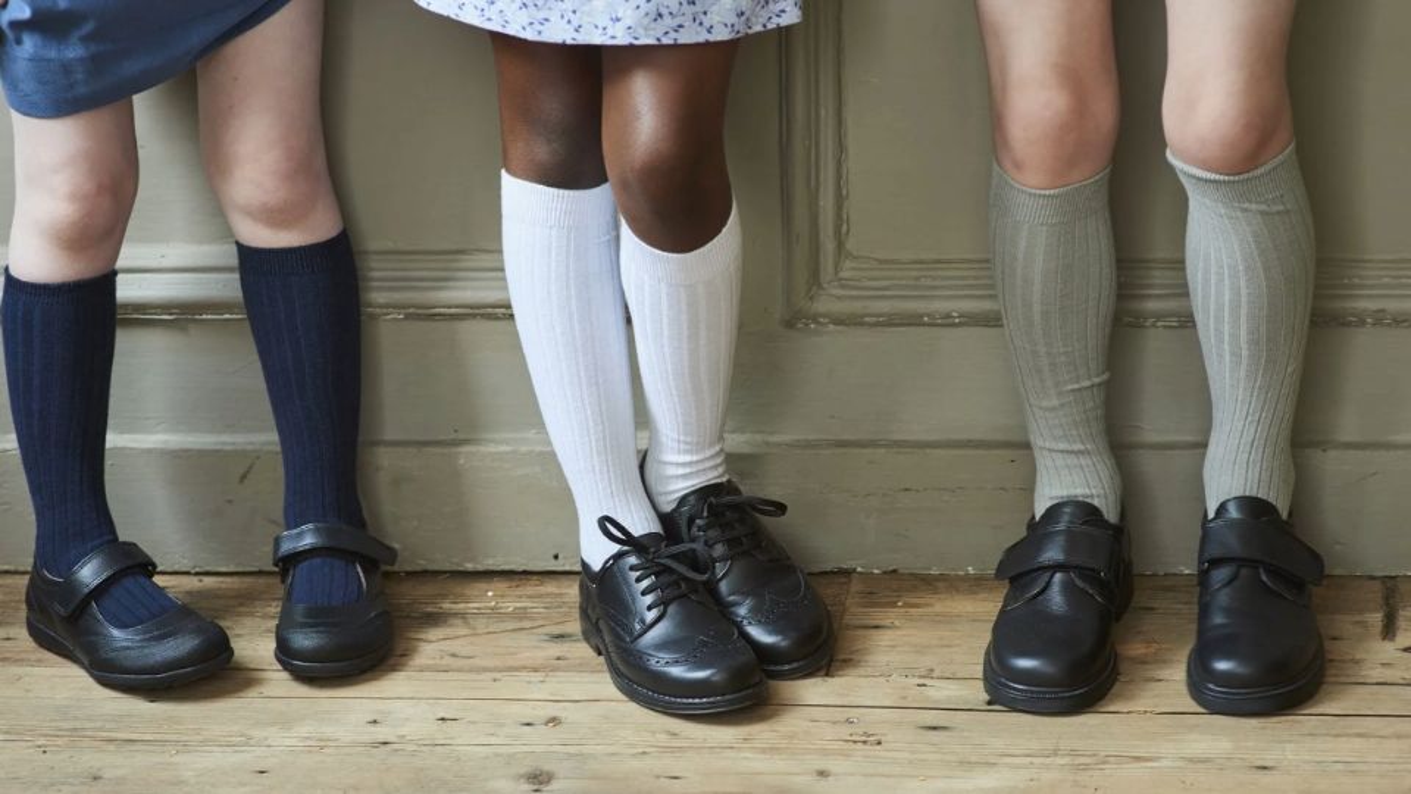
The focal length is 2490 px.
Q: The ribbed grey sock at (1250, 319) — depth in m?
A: The camera is 1.46m from the ribbed grey sock at (1250, 319).
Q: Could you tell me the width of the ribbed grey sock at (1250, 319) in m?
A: Best guess: 0.06m.
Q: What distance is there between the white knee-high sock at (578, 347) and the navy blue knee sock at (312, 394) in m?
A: Around 0.18m.
